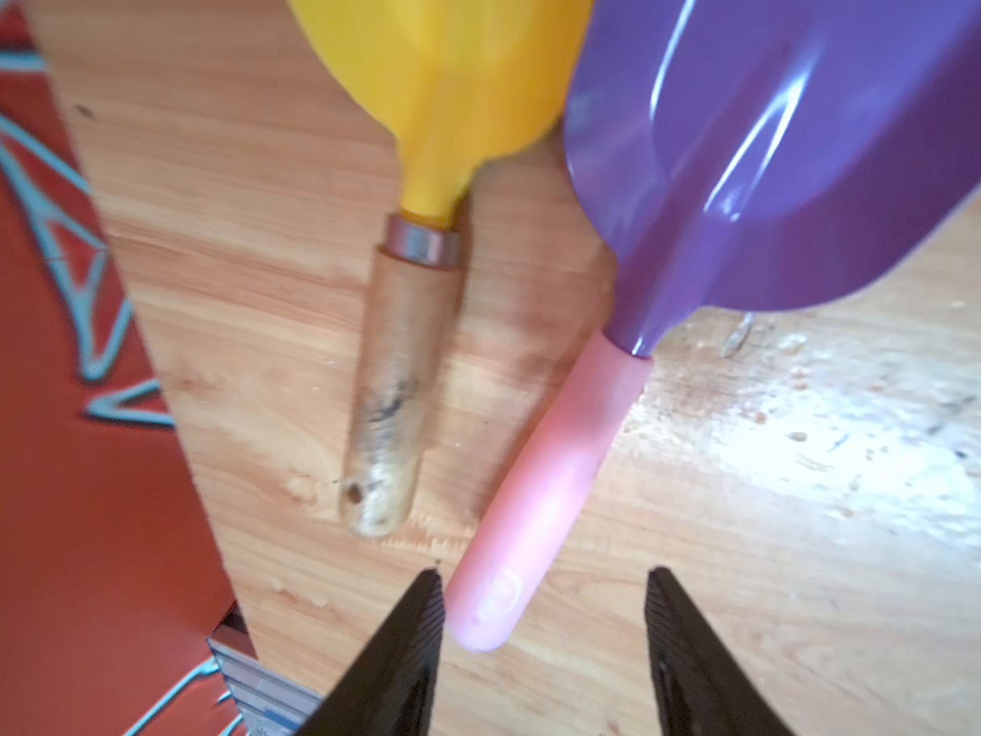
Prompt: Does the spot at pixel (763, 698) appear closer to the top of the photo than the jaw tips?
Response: No.

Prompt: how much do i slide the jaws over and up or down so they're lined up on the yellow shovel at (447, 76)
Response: Correction is 2.1 cm to the left and 9.9 cm up.

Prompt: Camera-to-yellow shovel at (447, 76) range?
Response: About 9.3 cm from the camera.

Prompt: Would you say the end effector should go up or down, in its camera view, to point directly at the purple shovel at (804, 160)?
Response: Up, toward the purple shovel at (804, 160).

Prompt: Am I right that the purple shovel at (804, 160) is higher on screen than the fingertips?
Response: Yes.

